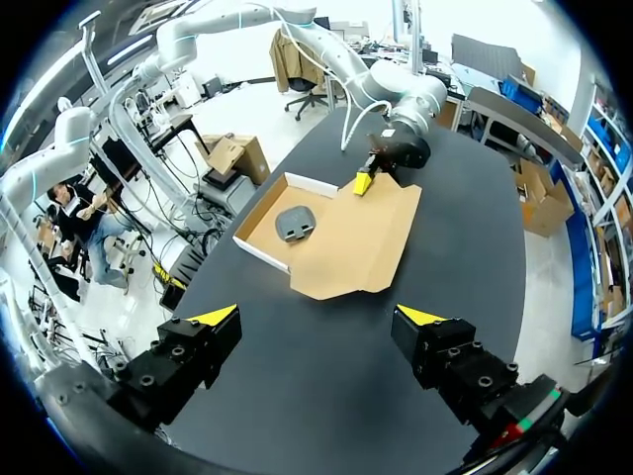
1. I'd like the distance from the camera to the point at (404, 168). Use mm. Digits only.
485
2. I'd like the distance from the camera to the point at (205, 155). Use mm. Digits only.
1372
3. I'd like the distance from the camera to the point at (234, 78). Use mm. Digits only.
3340
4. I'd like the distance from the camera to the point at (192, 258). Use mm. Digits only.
1071
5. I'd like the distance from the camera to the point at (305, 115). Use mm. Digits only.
2157
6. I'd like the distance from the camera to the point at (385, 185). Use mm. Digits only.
367
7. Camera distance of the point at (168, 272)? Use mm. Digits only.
946
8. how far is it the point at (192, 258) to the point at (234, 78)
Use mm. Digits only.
4446
